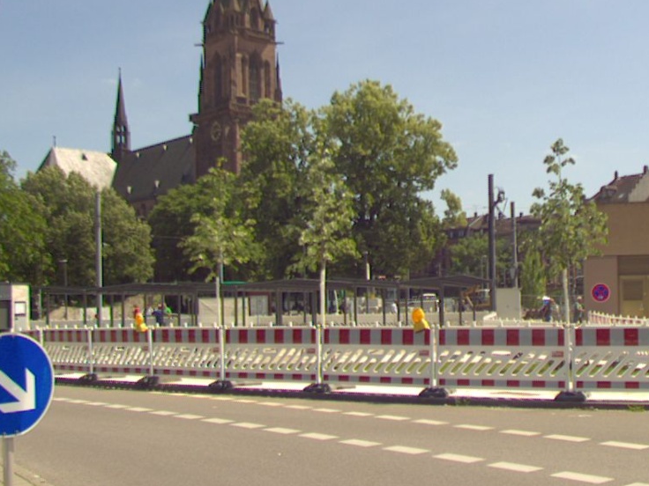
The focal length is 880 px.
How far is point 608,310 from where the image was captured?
27.6 meters

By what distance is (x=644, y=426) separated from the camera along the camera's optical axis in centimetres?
1000

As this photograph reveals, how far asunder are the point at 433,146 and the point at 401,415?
63.2 meters

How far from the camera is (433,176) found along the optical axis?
2945 inches

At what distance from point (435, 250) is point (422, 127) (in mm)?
10677

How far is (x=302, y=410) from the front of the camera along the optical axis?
1242 cm

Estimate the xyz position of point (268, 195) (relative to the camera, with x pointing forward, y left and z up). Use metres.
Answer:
(79.11, 4.73, 4.09)

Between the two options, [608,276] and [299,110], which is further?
[299,110]

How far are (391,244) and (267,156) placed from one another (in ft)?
51.1

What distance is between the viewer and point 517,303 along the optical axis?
121 feet

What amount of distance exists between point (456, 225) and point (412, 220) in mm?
4019

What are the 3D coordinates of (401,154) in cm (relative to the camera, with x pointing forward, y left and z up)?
(7816, -703, 763)

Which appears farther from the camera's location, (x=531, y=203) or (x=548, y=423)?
(x=531, y=203)

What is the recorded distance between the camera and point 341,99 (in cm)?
7478

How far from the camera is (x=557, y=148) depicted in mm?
21760

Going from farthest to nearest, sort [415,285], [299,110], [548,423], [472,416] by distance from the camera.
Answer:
1. [299,110]
2. [415,285]
3. [472,416]
4. [548,423]

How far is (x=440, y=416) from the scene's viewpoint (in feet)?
37.2

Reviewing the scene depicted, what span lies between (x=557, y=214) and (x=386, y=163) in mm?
58101

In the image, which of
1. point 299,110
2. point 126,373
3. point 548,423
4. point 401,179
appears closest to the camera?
point 548,423

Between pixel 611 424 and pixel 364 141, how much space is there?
207 feet

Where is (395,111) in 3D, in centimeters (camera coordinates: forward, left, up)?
(7451, -618, 1084)

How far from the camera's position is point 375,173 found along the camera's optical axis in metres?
73.7
